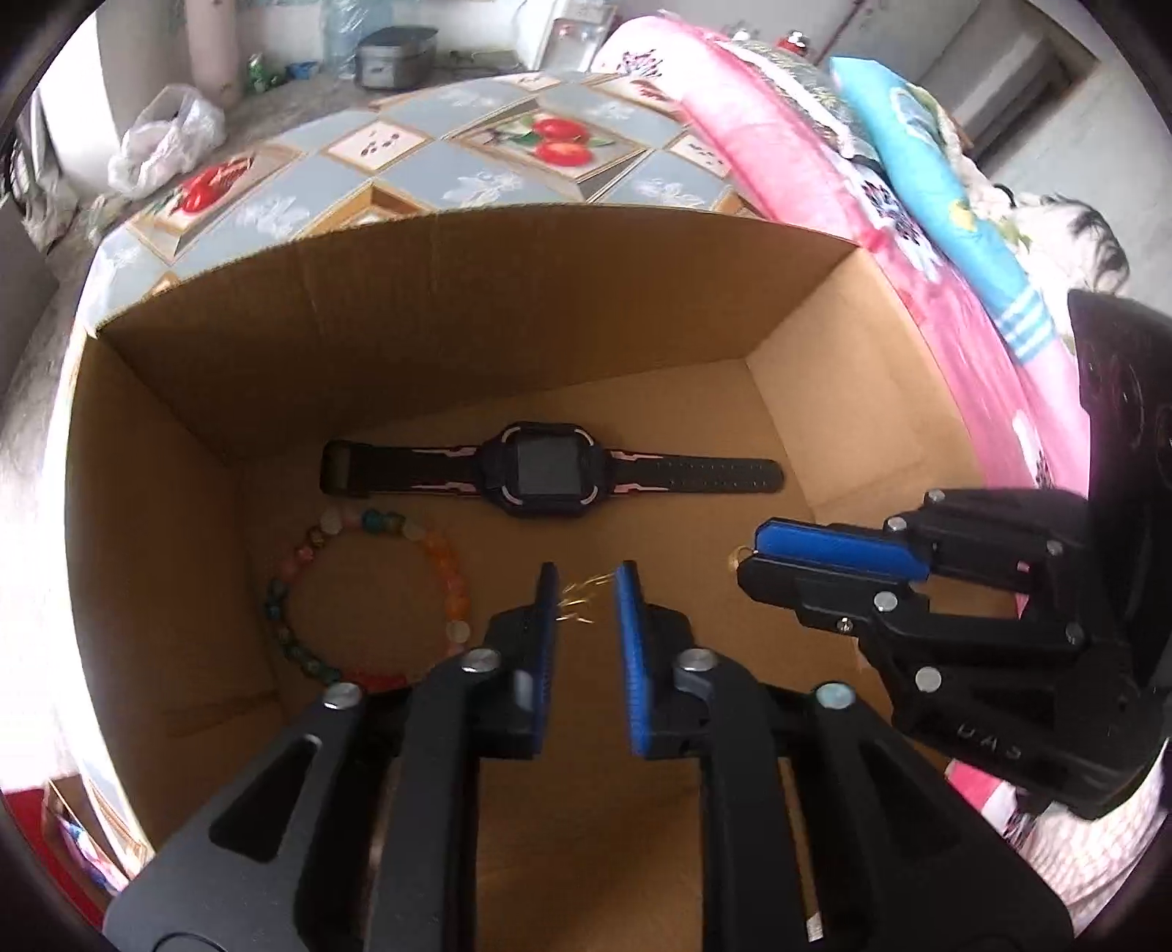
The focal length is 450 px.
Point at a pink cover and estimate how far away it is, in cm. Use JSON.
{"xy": [787, 173], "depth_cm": 35.9}
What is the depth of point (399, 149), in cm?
25.0
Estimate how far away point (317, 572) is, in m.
0.16
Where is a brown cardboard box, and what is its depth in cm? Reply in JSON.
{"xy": [657, 329], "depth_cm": 19.7}
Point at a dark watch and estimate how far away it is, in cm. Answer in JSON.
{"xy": [535, 467], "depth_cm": 18.7}
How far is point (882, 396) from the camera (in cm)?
17.8
